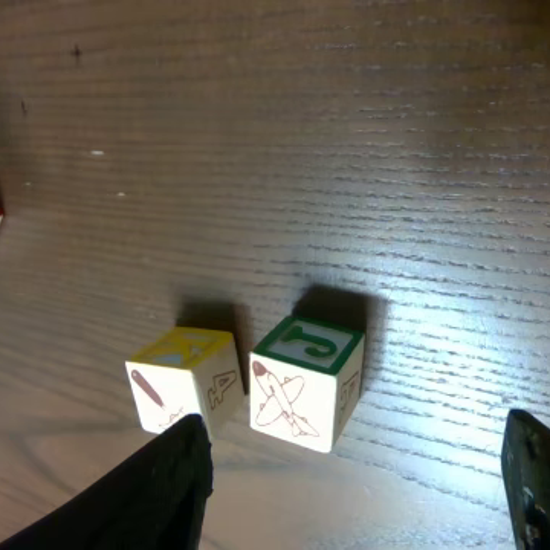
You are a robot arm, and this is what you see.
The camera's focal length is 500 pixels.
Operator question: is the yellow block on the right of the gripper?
No

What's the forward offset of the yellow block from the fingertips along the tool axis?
About 6.7cm along the axis.

